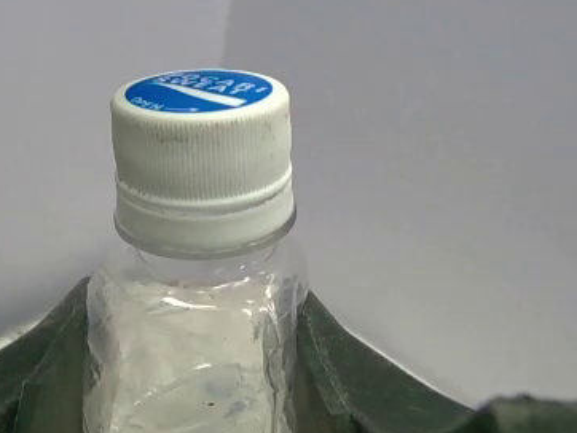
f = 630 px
**Could you estimate how far pixel 464,352 is from the camera?
[A] 40.9 cm
[B] 82.6 cm
[C] 28.8 cm
[D] 58.1 cm**
B

**What's the z-distance of pixel 372,244 from the camera?
[A] 85.4 cm
[B] 125.8 cm**
A

**When you look at this photo, can you tell me which of the two, pixel 432,31 or pixel 163,190, is positioned farther away from the camera that took it?
[A] pixel 432,31
[B] pixel 163,190**
A

